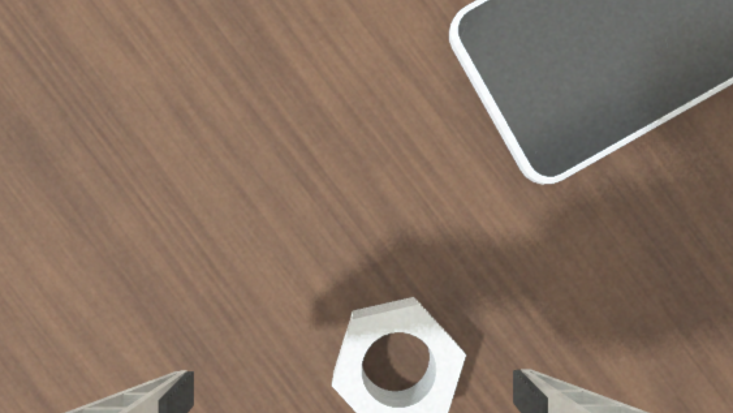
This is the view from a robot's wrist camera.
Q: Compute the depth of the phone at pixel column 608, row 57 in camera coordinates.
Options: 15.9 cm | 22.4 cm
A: 22.4 cm
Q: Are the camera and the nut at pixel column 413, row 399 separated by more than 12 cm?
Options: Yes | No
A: Yes
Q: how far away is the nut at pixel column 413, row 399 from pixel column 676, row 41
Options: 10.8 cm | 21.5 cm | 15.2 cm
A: 15.2 cm
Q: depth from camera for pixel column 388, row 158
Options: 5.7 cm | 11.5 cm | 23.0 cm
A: 23.0 cm
